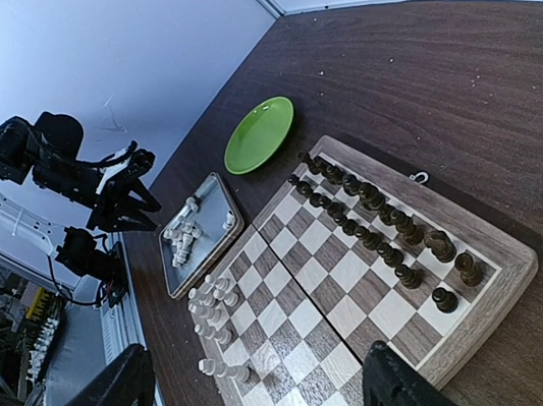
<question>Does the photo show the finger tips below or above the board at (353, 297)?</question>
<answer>below</answer>
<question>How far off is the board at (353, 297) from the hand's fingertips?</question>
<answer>205mm</answer>
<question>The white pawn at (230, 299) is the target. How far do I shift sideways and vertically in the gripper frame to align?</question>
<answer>left: 26mm / down: 194mm</answer>
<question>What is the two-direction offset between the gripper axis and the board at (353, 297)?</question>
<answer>right: 84mm / down: 115mm</answer>
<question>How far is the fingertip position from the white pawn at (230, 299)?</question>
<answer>302mm</answer>
